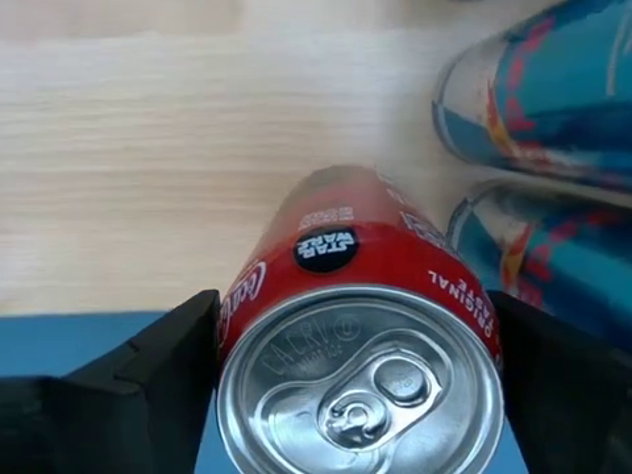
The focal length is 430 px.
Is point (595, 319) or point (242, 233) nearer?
point (595, 319)

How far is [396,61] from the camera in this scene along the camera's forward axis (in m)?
0.182

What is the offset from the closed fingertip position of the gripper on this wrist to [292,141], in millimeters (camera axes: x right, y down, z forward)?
(-20, -61, 78)

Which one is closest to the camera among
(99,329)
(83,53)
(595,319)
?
(595,319)

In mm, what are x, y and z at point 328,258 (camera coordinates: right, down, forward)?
(2, 4, 83)

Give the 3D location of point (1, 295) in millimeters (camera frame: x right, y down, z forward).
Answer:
(-145, 27, 195)

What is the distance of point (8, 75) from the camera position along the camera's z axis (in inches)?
7.02

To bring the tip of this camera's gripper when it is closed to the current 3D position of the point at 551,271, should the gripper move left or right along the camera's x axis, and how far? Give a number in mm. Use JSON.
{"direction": "right", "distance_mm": 53}

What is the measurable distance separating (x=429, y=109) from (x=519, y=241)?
7.8 centimetres

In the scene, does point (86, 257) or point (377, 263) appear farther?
point (86, 257)

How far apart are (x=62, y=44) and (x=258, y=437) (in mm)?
179

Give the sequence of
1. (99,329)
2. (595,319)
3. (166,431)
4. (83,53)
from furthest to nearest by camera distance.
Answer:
(99,329) → (83,53) → (595,319) → (166,431)

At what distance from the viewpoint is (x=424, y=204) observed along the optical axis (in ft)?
0.637

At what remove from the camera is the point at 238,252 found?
0.193 meters

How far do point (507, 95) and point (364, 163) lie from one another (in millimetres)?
76

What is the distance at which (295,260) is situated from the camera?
0.280 ft

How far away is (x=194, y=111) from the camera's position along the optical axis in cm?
18.3

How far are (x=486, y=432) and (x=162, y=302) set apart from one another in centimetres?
15.5

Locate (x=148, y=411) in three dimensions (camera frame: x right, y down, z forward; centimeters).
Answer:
(-2.5, 2.6, 6.3)

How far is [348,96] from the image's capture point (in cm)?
18.4

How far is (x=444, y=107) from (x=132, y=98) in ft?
0.428

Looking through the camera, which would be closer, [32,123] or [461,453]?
[461,453]

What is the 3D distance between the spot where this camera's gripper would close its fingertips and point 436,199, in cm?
10.2

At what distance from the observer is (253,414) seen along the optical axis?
0.083m

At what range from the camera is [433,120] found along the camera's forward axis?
187 millimetres

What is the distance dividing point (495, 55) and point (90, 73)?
0.522ft

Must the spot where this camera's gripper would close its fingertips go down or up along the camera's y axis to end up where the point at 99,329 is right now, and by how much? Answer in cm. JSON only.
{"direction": "down", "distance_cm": 2.5}
